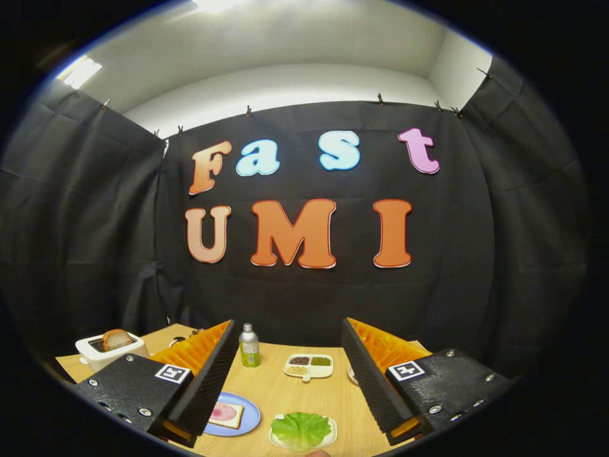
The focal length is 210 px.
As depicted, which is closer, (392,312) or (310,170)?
(392,312)

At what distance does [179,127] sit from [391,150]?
1.48 m

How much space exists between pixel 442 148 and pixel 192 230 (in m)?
1.42

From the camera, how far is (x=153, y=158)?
1.09 metres

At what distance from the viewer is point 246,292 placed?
904mm

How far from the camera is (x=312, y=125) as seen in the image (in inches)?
37.74

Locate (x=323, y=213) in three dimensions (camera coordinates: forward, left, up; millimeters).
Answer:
(870, -82, 72)

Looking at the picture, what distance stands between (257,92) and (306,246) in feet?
4.34

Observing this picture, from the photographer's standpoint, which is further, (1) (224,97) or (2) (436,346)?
(1) (224,97)

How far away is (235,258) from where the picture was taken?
3.072 ft

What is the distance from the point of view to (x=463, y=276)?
0.72m

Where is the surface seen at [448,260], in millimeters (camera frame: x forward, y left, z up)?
(748, -640, -152)

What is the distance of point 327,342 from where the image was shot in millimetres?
793

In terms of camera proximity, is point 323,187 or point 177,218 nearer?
point 323,187

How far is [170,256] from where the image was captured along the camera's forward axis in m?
1.04

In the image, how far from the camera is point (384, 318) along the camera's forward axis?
0.77 meters

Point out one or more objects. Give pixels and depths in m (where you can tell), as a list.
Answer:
- leafy greens (301, 429)
- divided white dish (309, 365): 0.538 m
- blue plate (250, 419)
- small bottle (249, 346): 0.535 m
- wooden table (285, 393)
- small white tray (275, 440)

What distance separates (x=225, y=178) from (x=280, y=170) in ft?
1.00
